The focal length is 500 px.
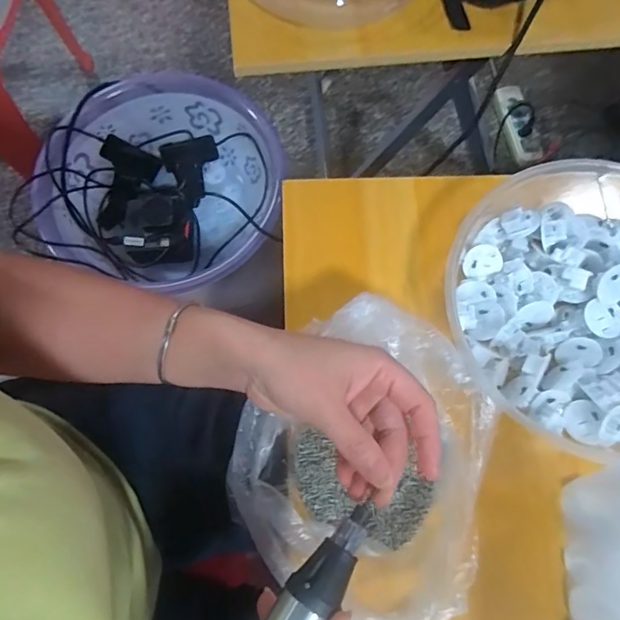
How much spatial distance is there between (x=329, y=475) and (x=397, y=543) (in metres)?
0.07

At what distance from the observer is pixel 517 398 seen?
0.39m

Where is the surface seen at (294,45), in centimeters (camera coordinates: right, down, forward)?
(-1.6, -25.6, 49.6)

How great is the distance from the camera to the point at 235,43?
0.49 m

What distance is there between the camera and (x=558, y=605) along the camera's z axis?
0.36 m

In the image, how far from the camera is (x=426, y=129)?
45.95 inches

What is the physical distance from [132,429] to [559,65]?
4.405ft

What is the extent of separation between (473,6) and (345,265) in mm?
307

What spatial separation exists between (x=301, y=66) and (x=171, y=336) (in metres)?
0.32

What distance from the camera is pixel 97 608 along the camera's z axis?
236mm

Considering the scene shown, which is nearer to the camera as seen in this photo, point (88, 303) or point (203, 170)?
point (88, 303)

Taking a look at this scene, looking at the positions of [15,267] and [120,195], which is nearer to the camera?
[15,267]

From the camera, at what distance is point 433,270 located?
453 millimetres

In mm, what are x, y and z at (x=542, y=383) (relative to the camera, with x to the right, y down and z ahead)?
(189, 61, 404)

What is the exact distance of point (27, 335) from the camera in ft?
1.09

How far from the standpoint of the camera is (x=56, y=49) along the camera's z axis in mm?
1361

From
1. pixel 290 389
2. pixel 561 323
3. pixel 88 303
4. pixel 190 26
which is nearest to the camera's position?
pixel 290 389

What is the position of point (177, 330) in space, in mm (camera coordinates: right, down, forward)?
(-84, 14, 315)

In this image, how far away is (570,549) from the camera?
367 millimetres

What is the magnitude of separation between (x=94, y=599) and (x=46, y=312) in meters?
0.18

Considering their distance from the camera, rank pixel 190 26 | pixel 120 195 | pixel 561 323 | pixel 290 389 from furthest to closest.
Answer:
pixel 190 26 → pixel 120 195 → pixel 561 323 → pixel 290 389

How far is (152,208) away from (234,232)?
0.357ft

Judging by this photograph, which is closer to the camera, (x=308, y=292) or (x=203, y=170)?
(x=308, y=292)
